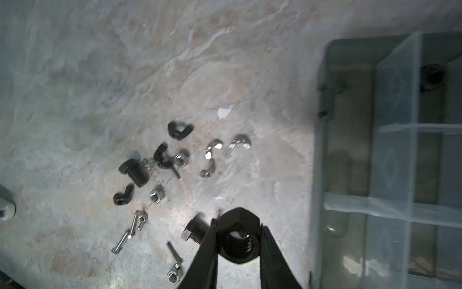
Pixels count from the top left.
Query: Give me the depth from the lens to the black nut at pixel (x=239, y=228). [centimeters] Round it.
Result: 8 centimeters
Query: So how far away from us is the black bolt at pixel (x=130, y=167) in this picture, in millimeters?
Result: 240 millimeters
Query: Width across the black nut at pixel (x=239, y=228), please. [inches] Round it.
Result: 1 inch
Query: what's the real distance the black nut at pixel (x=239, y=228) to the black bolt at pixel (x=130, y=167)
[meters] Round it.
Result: 0.22 meters
